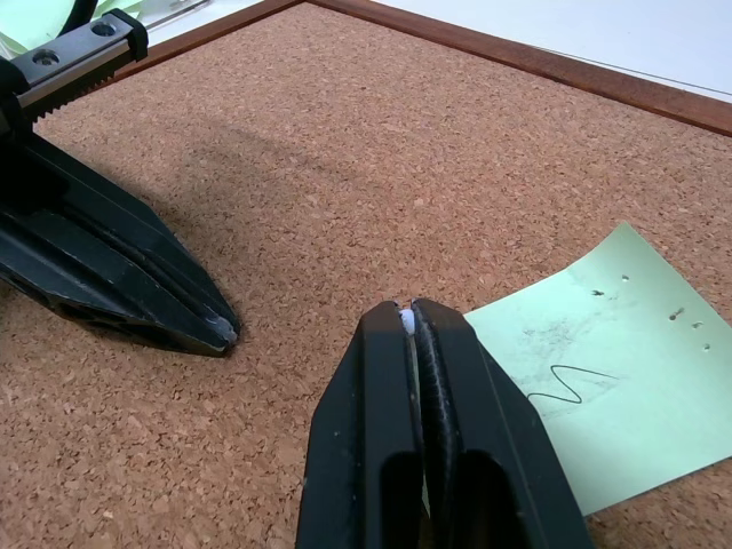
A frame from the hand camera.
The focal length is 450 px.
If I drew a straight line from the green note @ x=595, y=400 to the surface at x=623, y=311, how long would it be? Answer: Around 2.8 centimetres.
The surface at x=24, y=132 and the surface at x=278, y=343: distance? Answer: Roughly 8.5 centimetres.
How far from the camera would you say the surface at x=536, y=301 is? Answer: Roughly 11.8 centimetres from the viewpoint.
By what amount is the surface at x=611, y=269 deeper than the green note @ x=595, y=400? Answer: Depth difference is 2.4 centimetres.
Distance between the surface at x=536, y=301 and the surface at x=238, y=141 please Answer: Approximately 13.0 centimetres.
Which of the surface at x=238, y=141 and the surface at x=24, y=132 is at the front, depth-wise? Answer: That's the surface at x=24, y=132.
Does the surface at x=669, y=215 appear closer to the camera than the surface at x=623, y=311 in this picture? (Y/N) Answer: N
